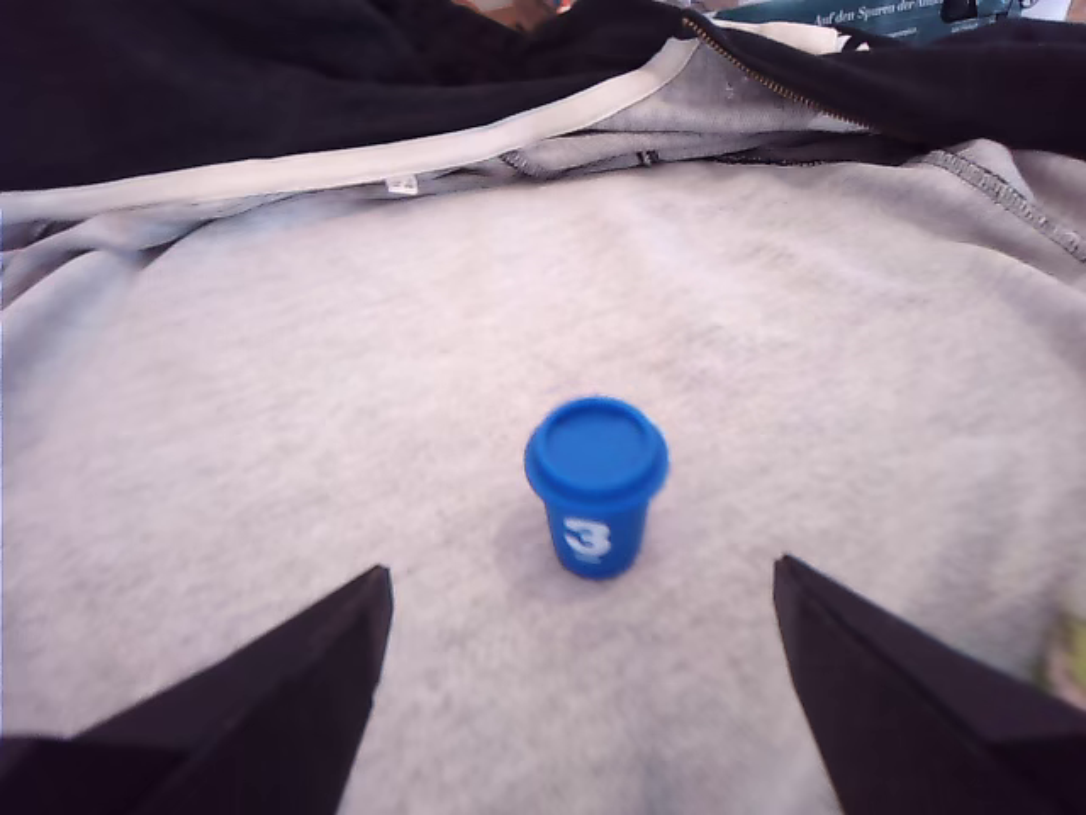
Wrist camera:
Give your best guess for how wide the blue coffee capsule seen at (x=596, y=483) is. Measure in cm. 3.2 centimetres
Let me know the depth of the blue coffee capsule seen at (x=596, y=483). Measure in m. 0.175 metres
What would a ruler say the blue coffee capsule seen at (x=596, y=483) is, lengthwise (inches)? 1.8 inches
